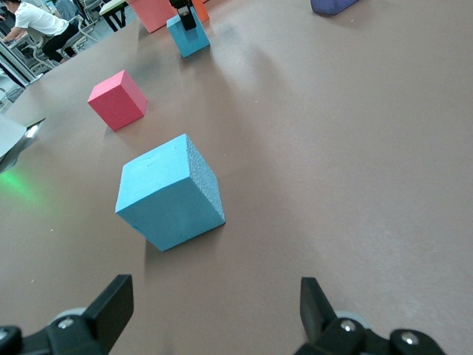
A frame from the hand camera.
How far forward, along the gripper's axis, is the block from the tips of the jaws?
Approximately 5 centimeters.
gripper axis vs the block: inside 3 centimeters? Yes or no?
No.
